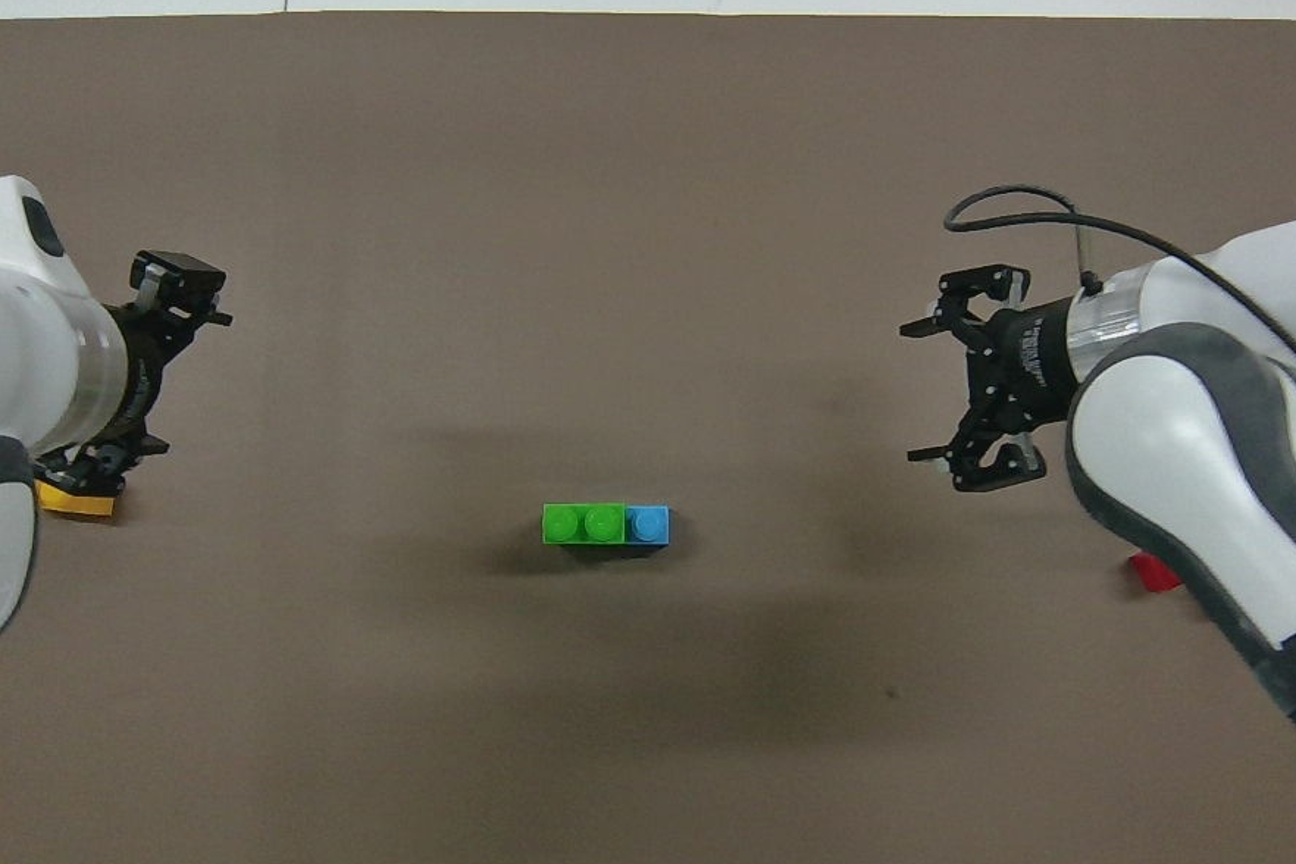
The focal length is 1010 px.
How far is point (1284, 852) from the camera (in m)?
0.816
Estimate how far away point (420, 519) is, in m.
0.851
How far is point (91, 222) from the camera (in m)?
0.881
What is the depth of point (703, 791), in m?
0.826
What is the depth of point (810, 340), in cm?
87.1
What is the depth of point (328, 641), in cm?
83.9
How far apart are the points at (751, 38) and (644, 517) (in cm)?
43.9
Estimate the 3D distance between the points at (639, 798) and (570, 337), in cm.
39.1
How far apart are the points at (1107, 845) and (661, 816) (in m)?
0.362
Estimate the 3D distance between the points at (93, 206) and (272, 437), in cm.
26.6
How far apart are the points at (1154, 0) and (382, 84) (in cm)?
69.4
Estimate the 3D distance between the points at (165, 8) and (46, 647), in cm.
57.0
